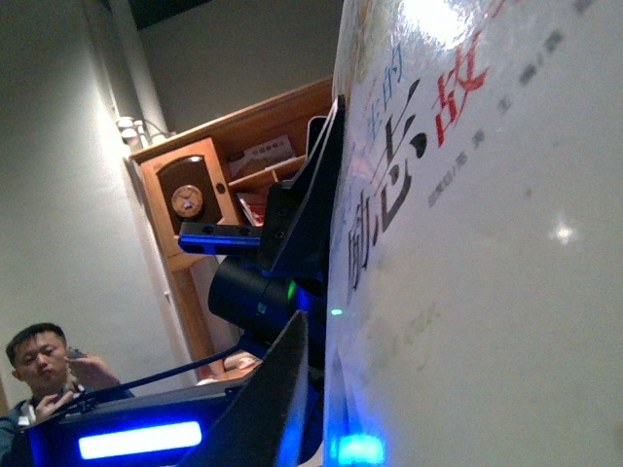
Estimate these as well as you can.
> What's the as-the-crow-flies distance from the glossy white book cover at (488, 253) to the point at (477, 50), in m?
0.041 m
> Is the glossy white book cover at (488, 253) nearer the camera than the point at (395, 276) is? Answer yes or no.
yes
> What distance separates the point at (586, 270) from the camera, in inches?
1.7 in
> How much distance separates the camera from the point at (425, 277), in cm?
8.1 cm
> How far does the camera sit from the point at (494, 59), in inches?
2.7 in
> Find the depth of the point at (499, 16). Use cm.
6.9 cm
